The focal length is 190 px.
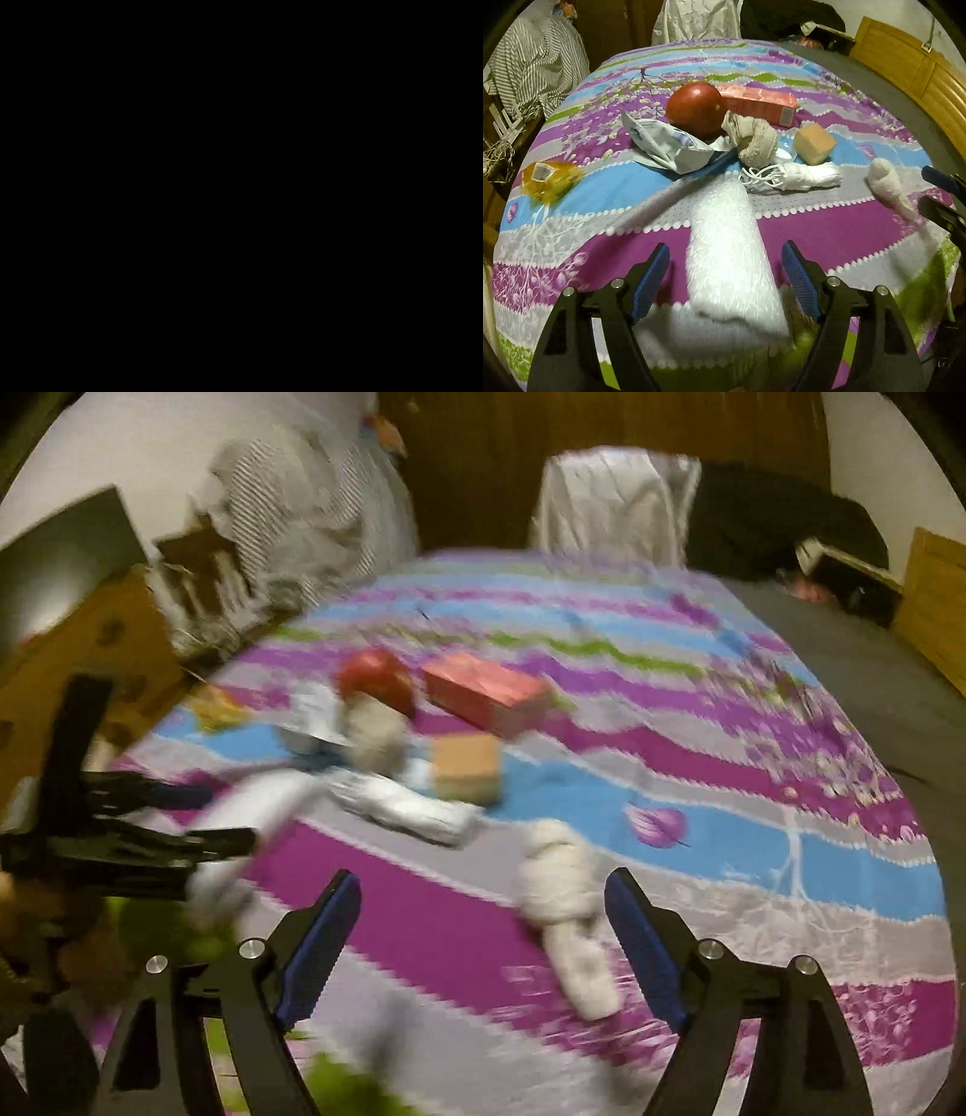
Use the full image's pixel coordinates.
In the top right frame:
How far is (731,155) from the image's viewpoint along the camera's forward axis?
189 millimetres

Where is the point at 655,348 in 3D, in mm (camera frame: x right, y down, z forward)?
(-48, 100, 89)

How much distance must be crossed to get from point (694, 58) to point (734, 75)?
22.8 centimetres

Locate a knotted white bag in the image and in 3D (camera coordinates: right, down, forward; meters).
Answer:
(800, 176), at (0.070, -0.022, 0.167)

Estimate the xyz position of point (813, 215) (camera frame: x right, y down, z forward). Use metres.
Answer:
(0.081, 0.014, 0.158)

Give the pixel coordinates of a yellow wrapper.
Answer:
(548, 178)

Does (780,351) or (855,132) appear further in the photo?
(855,132)

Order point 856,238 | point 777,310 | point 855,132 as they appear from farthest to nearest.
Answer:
1. point 855,132
2. point 856,238
3. point 777,310

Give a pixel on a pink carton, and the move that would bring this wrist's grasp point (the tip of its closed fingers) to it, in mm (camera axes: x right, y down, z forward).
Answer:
(759, 102), offset (47, -173, 103)

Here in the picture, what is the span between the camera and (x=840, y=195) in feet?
0.568

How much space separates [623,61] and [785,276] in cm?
89.4

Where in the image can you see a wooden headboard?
(920, 70)

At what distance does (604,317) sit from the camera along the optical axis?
0.048m

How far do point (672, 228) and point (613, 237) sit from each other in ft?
0.162

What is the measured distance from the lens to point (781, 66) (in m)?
0.434

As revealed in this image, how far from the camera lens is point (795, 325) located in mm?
101

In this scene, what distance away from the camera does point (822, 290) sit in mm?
69

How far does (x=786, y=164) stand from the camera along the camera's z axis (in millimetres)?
169

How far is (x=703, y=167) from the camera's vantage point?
172 millimetres

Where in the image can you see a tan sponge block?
(813, 144)

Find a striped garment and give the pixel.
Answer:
(533, 62)

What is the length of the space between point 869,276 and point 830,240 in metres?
0.054

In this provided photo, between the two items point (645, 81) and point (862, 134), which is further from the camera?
point (645, 81)
